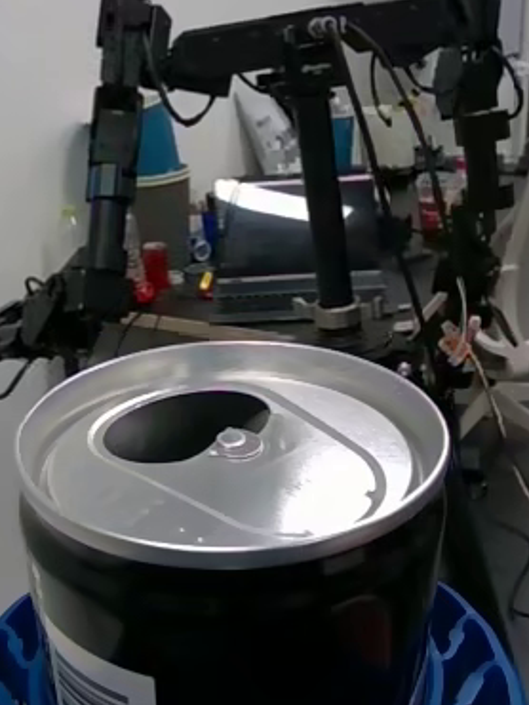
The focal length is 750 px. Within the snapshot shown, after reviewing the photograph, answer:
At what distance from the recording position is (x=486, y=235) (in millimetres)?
712

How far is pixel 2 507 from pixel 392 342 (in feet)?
4.074

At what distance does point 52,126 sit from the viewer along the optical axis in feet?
5.346

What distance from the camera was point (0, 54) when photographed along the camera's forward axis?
1.482 meters

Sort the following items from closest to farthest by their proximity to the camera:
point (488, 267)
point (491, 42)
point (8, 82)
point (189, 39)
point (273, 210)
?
1. point (189, 39)
2. point (491, 42)
3. point (488, 267)
4. point (8, 82)
5. point (273, 210)

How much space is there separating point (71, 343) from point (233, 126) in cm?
178.9

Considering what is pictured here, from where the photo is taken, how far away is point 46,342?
2.061ft

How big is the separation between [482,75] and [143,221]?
112.8cm

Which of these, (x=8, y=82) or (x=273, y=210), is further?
(x=273, y=210)

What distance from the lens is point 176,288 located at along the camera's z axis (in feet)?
5.500

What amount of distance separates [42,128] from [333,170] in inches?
45.47

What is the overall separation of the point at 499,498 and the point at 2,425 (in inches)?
52.80

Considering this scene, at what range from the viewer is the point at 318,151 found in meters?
0.631

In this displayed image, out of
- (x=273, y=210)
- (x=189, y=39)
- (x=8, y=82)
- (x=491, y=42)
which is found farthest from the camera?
(x=273, y=210)

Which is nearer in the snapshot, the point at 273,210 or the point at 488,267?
the point at 488,267

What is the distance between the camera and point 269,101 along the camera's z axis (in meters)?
2.366

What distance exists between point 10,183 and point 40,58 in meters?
0.285

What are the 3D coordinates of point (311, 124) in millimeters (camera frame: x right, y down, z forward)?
(38, -190, 623)

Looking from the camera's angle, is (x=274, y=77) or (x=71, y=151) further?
(x=71, y=151)

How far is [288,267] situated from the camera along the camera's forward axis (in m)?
1.665

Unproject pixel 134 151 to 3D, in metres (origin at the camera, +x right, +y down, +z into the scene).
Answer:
(-0.103, -0.159, 0.585)

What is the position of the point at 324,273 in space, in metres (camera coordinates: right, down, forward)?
(0.053, -0.071, 0.667)

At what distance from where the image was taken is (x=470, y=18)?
0.614 metres
